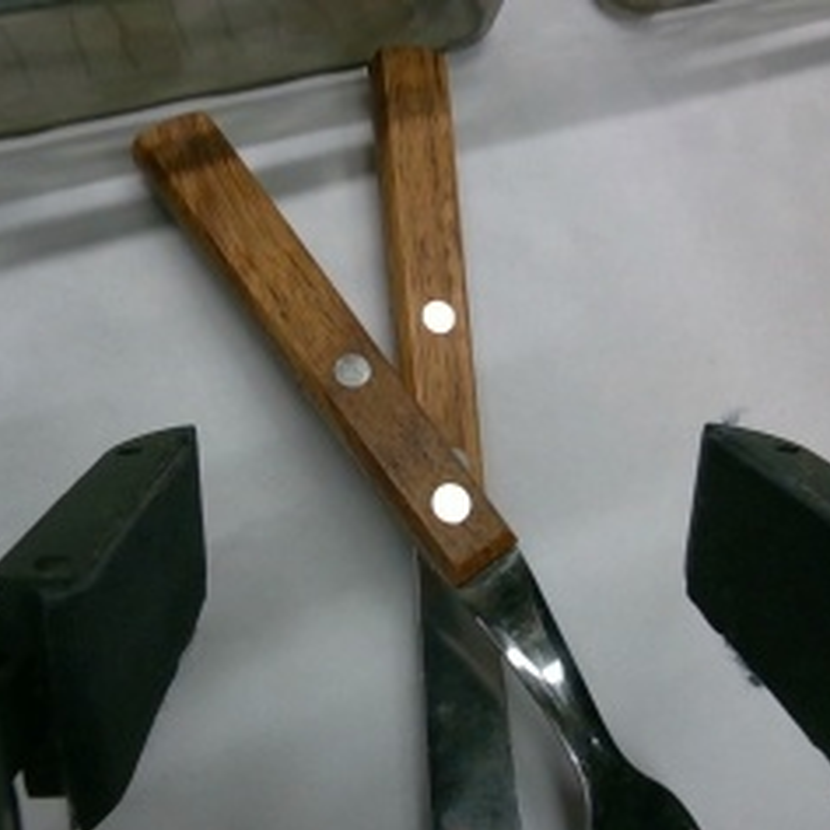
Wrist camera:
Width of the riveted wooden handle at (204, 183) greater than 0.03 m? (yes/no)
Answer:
No.
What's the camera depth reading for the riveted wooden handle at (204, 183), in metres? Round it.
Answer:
0.13 m.
